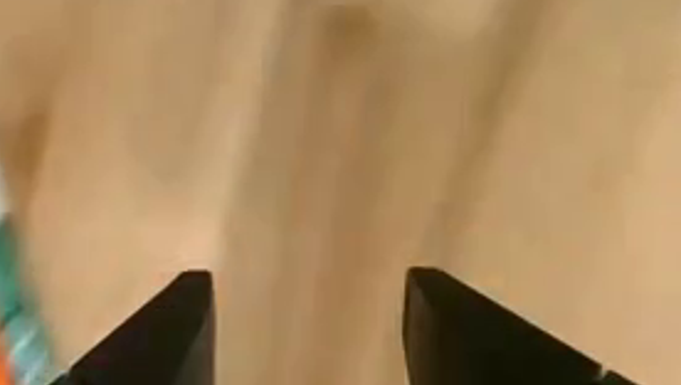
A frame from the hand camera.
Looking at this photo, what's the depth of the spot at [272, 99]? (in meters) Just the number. 0.176
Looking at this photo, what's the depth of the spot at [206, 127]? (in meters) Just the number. 0.175
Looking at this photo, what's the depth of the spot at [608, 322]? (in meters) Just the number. 0.202
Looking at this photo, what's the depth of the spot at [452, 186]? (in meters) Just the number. 0.187
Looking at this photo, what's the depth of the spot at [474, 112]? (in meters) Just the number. 0.184
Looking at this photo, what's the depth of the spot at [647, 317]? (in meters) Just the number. 0.203
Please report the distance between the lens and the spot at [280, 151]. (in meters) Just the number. 0.179
